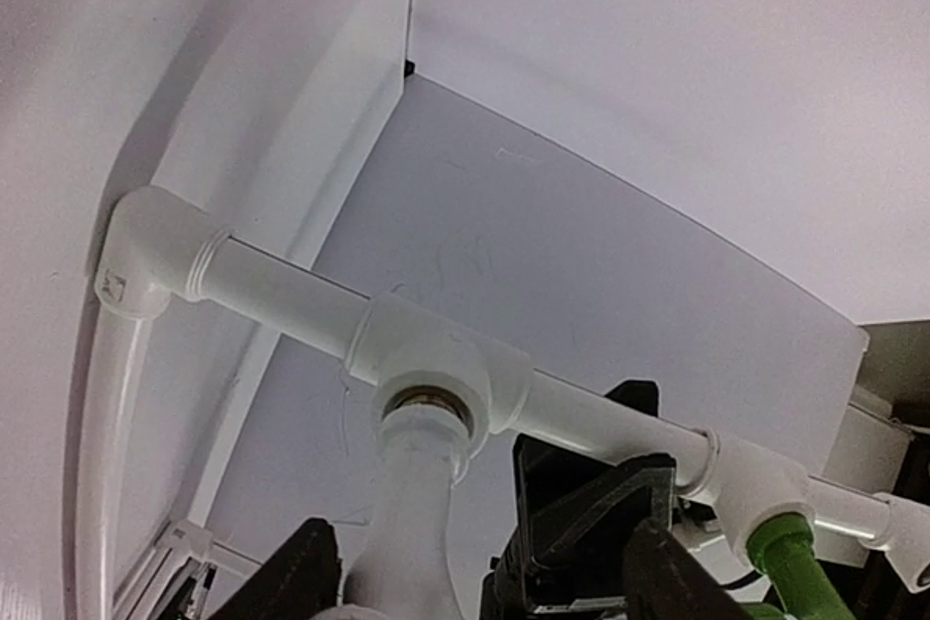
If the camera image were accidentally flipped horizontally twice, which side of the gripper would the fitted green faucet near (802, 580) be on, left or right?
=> right
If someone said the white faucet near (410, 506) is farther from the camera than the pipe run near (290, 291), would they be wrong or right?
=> wrong
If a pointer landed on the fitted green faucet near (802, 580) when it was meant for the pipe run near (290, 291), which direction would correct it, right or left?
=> left
